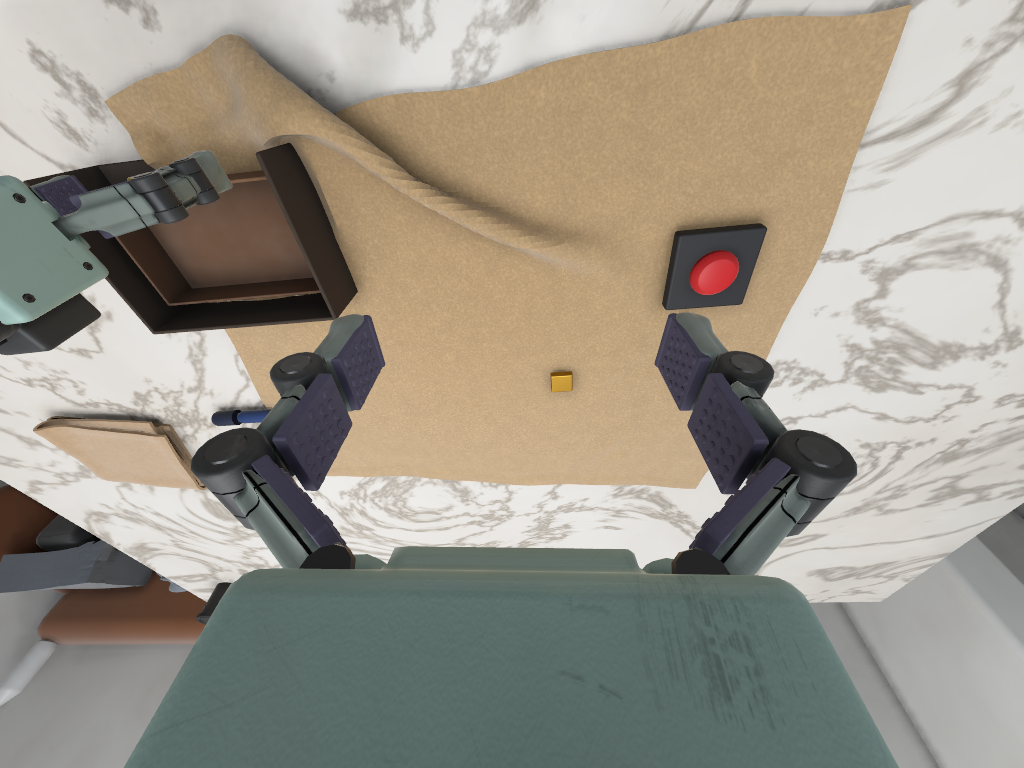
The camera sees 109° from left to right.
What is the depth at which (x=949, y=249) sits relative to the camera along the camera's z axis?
389 millimetres

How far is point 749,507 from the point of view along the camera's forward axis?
7.1 centimetres

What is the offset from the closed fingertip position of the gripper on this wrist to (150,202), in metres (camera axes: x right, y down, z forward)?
(-0.205, -0.084, 0.066)

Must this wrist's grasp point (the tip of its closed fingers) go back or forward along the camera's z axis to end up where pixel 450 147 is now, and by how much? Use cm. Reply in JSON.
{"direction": "forward", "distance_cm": 19.8}

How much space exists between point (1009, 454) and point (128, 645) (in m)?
2.88

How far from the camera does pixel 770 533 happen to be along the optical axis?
7.3cm

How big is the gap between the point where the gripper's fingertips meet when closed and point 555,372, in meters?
0.37

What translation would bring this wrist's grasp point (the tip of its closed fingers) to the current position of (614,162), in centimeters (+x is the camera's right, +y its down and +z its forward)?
(9.3, -18.9, 20.2)

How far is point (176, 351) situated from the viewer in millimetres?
501

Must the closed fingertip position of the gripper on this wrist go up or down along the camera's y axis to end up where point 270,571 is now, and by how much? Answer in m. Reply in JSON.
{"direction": "down", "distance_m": 0.043}

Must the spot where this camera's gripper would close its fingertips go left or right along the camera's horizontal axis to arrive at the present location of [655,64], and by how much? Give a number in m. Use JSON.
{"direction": "right", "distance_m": 0.113}

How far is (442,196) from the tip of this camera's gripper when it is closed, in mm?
261

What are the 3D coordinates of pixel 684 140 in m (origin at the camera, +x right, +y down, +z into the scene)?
(0.155, -0.219, 0.329)

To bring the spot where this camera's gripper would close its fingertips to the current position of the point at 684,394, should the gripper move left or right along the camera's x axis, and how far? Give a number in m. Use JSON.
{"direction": "right", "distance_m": 0.054}

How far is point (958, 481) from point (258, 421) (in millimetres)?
1184

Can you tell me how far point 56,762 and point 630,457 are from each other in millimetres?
2349

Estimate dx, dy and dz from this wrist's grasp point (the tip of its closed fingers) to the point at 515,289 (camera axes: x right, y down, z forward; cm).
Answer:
(0.2, -9.3, 28.7)

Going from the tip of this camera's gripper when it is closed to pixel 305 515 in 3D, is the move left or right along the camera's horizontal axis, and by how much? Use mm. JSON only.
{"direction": "left", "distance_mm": 43}

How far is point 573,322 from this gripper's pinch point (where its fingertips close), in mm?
328

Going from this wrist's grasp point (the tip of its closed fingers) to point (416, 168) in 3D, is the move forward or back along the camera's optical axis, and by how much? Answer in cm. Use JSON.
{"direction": "forward", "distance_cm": 20.9}
